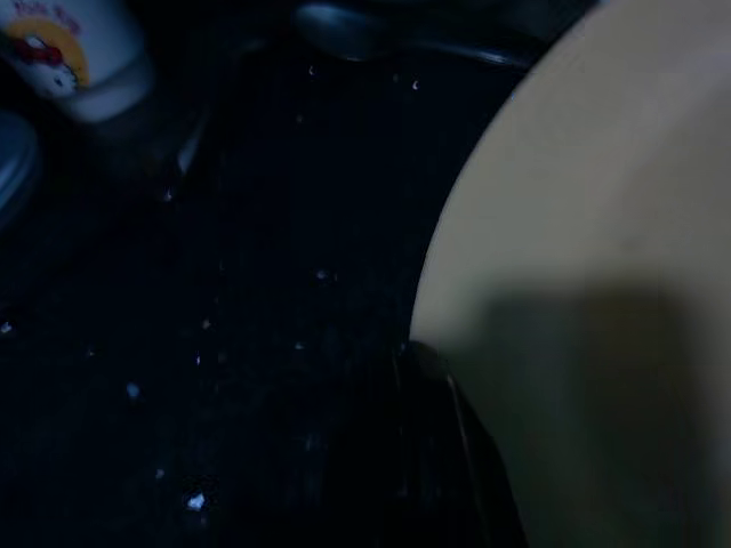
Query: Could you check if point [497, 222] is closer to the camera than 20 centimeters?
Result: yep
Query: Let me know the depth of the plate @ [594, 228]. (in cm) Just the number.
Result: 10.7
Query: Report the depth value at point [73, 75]. (in cm) Just the number.
Result: 28.4
